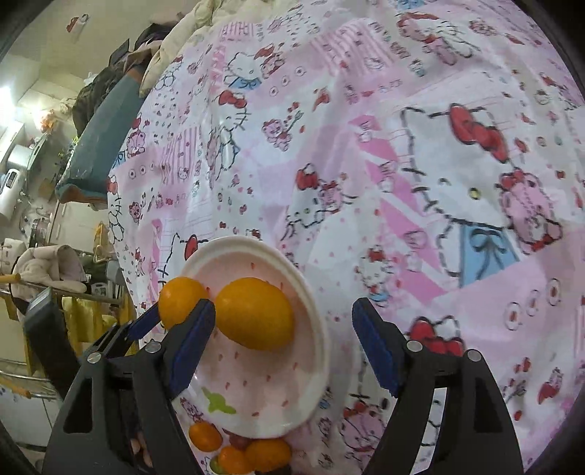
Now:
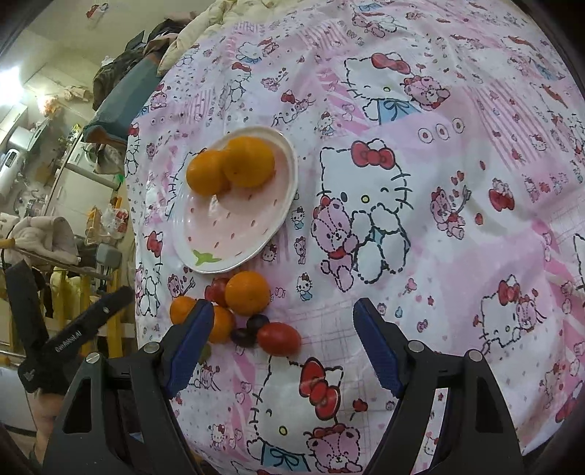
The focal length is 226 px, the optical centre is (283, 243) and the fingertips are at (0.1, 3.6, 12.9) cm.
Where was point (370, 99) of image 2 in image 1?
[450, 218]
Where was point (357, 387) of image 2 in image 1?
out of view
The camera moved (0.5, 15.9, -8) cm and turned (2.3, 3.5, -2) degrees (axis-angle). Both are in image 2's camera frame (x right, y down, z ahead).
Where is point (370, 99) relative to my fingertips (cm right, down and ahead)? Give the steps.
Same point in image 1: (450, 218)
Lens distortion: too large to triangulate
Depth by eye: about 20.7 cm
Right of the camera: about 9.9 cm
Down from the camera: about -16.6 cm
Offset = (right, down, depth) - fingertips = (9.9, -16.6, 20.7) - (0.1, 3.6, 12.9) = (9.8, -20.2, 7.8) cm
If I closed now, would that point be between the fingertips? no
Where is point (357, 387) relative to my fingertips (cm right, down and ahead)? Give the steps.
Same point in image 1: out of view, so can't triangulate
Depth by eye: about 13.4 cm
Right of the camera: about 5.4 cm
Down from the camera: about 10.5 cm
Offset = (right, down, depth) - fingertips = (5.4, 10.5, 13.4) - (0.1, 3.6, 12.9) = (5.3, 6.9, 0.5) cm
If I closed now, would that point be between the fingertips? no
